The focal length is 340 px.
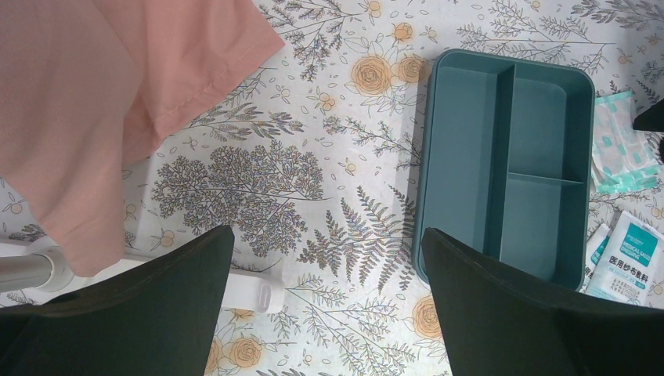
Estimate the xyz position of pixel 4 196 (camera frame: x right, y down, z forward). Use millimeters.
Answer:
(-292, 4, 295)

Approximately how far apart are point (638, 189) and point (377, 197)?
268mm

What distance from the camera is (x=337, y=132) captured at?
0.320 metres

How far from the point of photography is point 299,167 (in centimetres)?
31.5

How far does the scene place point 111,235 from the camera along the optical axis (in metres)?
0.238

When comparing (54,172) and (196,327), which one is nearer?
(196,327)

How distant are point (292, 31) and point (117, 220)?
8.93 inches

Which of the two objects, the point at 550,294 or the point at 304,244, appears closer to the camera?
the point at 550,294

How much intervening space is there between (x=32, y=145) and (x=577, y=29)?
462 mm

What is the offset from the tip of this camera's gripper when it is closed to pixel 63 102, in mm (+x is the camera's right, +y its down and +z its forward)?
(-128, -62, 11)

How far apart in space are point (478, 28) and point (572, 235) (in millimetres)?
222

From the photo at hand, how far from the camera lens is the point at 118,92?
0.211m

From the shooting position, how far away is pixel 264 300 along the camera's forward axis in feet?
0.916

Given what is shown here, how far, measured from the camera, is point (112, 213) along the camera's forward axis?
0.748 feet

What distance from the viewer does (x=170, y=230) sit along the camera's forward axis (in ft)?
0.995

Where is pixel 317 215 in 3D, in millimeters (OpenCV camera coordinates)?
(-15, 22, 313)

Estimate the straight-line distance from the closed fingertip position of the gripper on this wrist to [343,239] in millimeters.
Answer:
166

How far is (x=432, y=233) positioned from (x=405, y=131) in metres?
0.205

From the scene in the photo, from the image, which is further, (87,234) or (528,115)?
(528,115)

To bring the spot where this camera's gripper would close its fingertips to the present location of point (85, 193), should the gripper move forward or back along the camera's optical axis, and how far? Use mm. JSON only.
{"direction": "forward", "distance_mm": 46}

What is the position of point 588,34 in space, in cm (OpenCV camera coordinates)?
(26.6, -16.4, 34.7)

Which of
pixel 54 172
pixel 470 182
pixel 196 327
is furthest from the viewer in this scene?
pixel 470 182

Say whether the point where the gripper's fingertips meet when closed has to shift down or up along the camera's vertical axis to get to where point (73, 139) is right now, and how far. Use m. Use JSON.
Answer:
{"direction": "up", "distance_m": 0.046}

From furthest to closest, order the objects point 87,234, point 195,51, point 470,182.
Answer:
point 470,182 > point 195,51 > point 87,234

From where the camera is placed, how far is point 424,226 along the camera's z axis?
31.6 cm

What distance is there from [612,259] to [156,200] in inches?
17.17

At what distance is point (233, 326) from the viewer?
0.987ft
